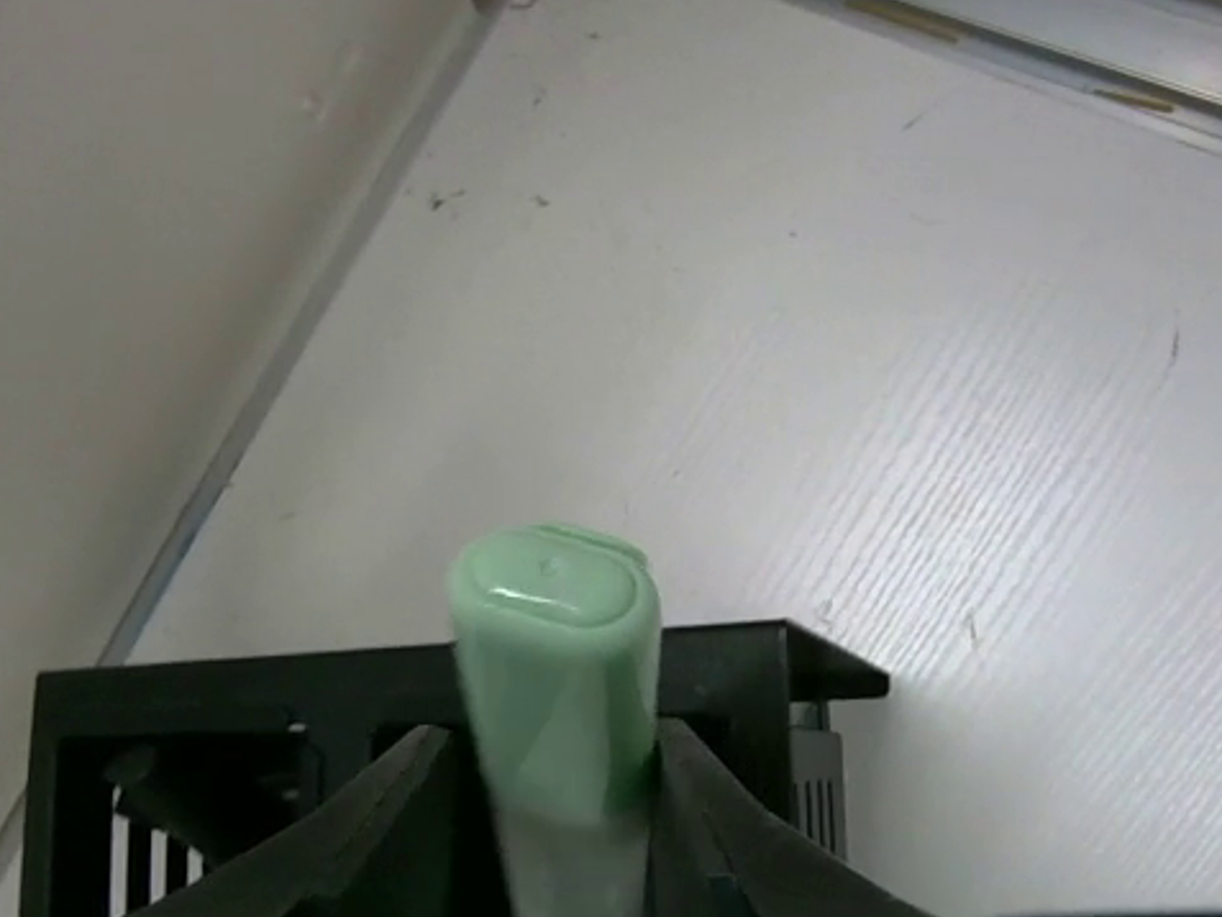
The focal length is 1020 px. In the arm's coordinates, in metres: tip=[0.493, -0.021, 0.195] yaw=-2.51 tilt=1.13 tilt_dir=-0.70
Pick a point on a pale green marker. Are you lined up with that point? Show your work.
Pale green marker: at (557, 605)
Going straight down, the gripper lands at: (551, 745)
Gap right in the image: about 0.019 m
Gap up in the image: about 0.013 m
Image right, in the arm's axes = (cos(yaw), sin(yaw)) = (cos(-2.51), sin(-2.51)) = (-0.807, -0.590)
Image up, in the arm's axes = (-sin(yaw), cos(yaw)) = (0.590, -0.807)
Move = gap right * image right + gap up * image up = 0.019 * (-0.807, -0.590) + 0.013 * (0.590, -0.807) = (-0.008, -0.022) m
New position = tip + move = (0.493, -0.021) + (-0.008, -0.022) = (0.485, -0.043) m
Distance to move = sqrt((-0.008)^2 + (-0.022)^2) = 0.023 m
Lined up (within 0.02 m)? 0.023 >= 0.02, so no
